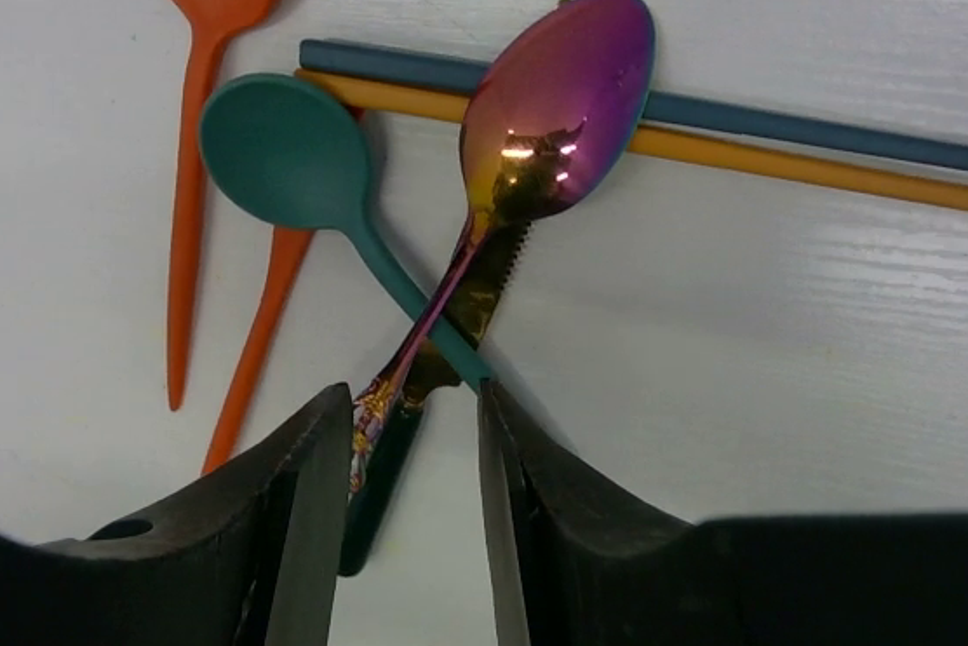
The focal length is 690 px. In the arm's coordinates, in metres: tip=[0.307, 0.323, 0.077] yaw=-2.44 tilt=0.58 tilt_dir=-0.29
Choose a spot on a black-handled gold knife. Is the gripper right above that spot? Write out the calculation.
Black-handled gold knife: at (472, 305)
Going straight down, the gripper lands at: (471, 325)
Offset right in the picture: about 0.001 m
Offset up in the picture: about 0.006 m
Picture right, in the arm's axes = (cos(yaw), sin(yaw)) = (cos(-2.44), sin(-2.44)) = (-0.764, -0.645)
Picture up, in the arm's axes = (-sin(yaw), cos(yaw)) = (0.645, -0.764)
Move = offset right * picture right + offset up * picture up = 0.001 * (-0.764, -0.645) + 0.006 * (0.645, -0.764) = (0.003, -0.005) m
New position = tip + move = (0.307, 0.323) + (0.003, -0.005) = (0.310, 0.318) m
Distance to move = sqrt(0.003^2 + (-0.005)^2) = 0.006 m
Lined up (within 0.02 m)? 0.006 < 0.02, so yes
